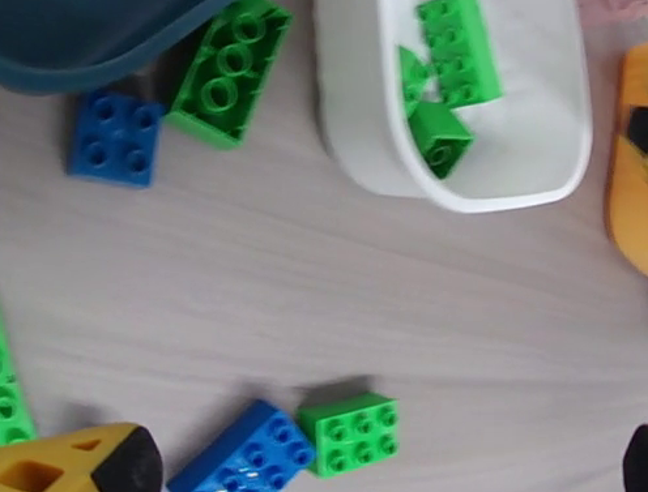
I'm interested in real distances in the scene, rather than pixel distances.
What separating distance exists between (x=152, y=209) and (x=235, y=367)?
0.08 meters

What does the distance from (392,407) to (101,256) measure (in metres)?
0.16

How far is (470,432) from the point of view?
340 millimetres

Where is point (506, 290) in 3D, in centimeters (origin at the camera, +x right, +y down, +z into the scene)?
(12.3, 3.1, 36.0)

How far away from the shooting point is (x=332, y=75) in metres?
0.24

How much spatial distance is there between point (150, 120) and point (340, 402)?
0.16m

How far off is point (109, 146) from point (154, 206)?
38mm

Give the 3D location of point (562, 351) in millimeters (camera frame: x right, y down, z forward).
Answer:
(191, 88, 410)

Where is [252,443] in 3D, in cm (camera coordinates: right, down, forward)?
(-3.1, 8.4, 22.2)

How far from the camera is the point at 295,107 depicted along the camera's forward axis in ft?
0.84

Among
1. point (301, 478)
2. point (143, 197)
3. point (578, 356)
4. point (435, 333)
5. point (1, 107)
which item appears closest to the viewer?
point (1, 107)

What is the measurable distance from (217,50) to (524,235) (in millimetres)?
257

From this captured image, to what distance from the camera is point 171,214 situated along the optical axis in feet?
0.73

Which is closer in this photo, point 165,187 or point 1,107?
point 1,107

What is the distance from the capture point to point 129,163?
7.55 inches

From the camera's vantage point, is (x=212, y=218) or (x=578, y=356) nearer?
(x=212, y=218)

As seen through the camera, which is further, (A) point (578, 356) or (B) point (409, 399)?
(A) point (578, 356)

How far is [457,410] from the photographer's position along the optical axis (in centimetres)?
33.2

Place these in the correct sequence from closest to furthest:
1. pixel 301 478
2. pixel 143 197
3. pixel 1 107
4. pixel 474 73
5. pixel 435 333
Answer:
pixel 1 107 < pixel 143 197 < pixel 301 478 < pixel 474 73 < pixel 435 333

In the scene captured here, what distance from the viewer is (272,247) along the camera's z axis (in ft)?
0.82

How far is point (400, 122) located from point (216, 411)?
0.15 m

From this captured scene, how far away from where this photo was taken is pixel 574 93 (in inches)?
11.62

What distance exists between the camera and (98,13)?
194 mm
